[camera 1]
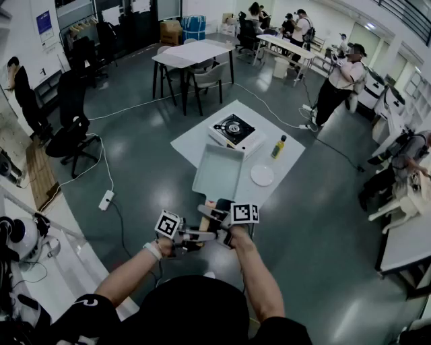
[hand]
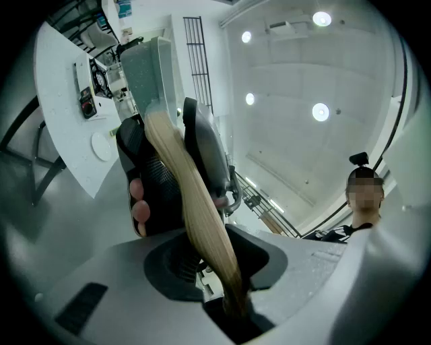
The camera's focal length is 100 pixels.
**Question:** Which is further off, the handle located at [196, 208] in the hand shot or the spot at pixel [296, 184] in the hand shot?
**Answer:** spot at pixel [296, 184] in the hand shot

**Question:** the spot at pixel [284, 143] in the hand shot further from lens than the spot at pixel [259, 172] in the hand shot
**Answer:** No

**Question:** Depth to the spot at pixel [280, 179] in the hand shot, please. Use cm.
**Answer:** 453

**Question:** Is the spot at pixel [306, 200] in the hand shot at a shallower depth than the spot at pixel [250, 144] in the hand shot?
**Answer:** Yes

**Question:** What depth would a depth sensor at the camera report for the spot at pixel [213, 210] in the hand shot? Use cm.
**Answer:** 8

